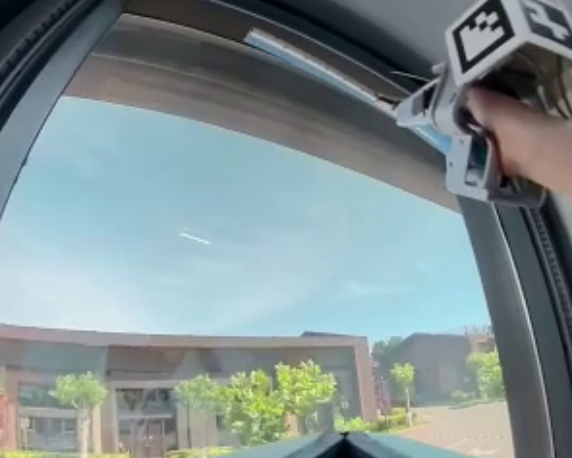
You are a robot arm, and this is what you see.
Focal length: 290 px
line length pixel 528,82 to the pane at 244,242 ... 37.8 cm
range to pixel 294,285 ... 42.8 cm
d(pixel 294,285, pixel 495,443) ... 57.4 cm
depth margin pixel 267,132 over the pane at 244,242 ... 8.5 cm
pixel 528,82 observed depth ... 17.9 cm
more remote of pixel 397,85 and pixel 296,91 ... pixel 296,91
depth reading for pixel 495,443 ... 41.4 cm
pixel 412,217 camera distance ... 57.1 cm
